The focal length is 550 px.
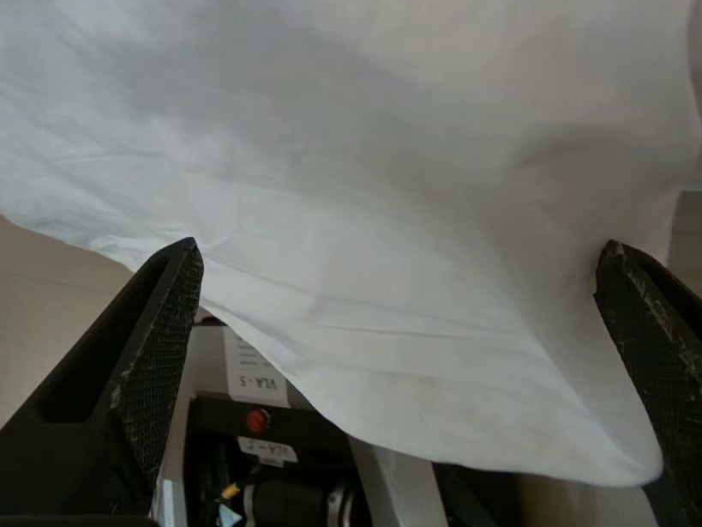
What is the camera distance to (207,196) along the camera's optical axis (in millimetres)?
230

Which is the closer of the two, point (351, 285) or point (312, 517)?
point (351, 285)

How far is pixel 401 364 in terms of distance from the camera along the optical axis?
19.5 centimetres

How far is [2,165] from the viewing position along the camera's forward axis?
0.30 metres

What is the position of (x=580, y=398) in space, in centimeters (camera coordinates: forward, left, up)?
(17.1, -7.2, -4.2)

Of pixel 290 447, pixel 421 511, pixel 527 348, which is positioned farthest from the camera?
pixel 290 447

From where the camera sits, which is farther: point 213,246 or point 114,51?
point 213,246

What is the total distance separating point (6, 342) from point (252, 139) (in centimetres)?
173.7

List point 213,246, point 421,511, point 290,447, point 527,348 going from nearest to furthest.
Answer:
point 527,348, point 213,246, point 421,511, point 290,447

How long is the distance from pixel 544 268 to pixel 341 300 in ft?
0.26

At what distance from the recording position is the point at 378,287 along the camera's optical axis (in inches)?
7.45

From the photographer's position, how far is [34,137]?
261mm

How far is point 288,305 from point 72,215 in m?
0.18

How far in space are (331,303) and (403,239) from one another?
3.9 cm

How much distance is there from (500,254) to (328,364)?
9.2cm

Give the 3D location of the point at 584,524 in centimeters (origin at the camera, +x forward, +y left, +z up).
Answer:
(76.2, -32.7, -36.6)

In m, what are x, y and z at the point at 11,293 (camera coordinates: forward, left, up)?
(1.563, 0.950, -0.083)

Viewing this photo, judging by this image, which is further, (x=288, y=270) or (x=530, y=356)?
(x=288, y=270)

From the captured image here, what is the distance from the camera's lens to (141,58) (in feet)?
0.56

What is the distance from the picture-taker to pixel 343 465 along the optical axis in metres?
0.67

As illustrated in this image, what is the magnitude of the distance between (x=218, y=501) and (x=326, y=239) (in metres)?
0.72

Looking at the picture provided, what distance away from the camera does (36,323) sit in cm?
149.6

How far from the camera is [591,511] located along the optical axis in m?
0.76
